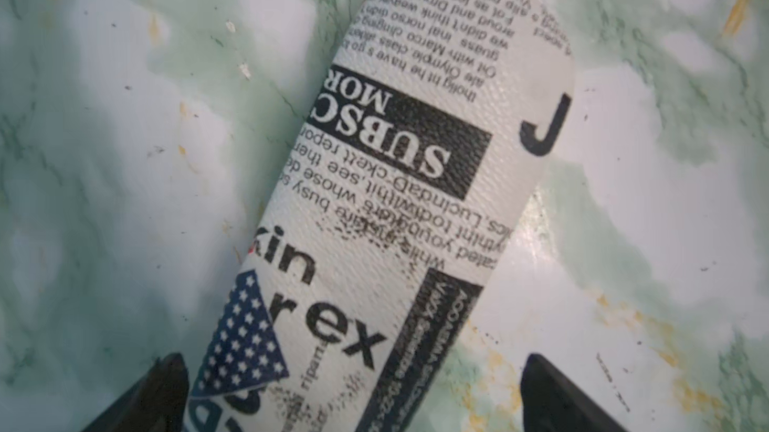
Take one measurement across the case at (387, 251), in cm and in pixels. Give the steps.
True size ≈ 5.7 cm
Opposite edges: (271, 196), (480, 296)
Size in the image = √((480 − 271)² + (296 − 196)²) = 232 px
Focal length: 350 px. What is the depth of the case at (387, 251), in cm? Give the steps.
Depth = focal length × true size / size in the image = 350 × 5.7 / 232 = 8.6 cm
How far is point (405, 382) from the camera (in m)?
0.087
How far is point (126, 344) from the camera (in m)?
0.125
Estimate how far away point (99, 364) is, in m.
0.126
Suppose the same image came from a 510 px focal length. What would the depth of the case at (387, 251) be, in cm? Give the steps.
Depth = focal length × true size / size in the image = 510 × 5.7 / 232 = 12.5 cm
